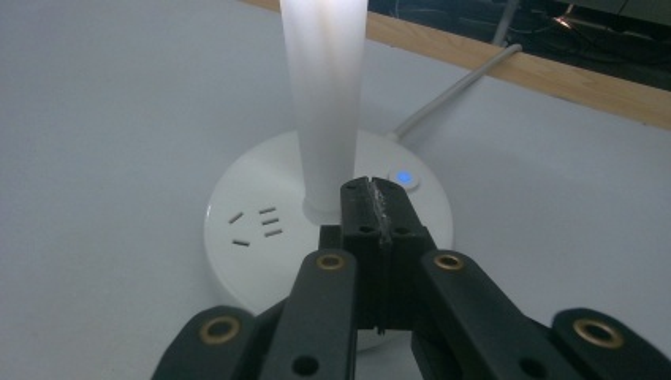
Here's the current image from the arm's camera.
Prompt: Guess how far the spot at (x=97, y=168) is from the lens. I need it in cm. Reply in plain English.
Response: The distance between the lens and the spot at (x=97, y=168) is 21.6 centimetres.

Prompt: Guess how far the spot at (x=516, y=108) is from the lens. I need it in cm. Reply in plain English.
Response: The distance between the lens and the spot at (x=516, y=108) is 26.2 centimetres.

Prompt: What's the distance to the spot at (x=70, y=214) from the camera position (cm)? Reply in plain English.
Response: From where the picture was taken, the spot at (x=70, y=214) is about 19.3 centimetres away.

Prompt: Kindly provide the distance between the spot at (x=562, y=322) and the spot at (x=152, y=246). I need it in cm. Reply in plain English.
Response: The segment joining the spot at (x=562, y=322) and the spot at (x=152, y=246) has a length of 18.3 centimetres.

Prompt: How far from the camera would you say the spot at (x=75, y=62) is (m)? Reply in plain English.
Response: The depth of the spot at (x=75, y=62) is 0.292 metres.

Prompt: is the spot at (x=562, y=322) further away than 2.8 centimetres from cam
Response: Yes.

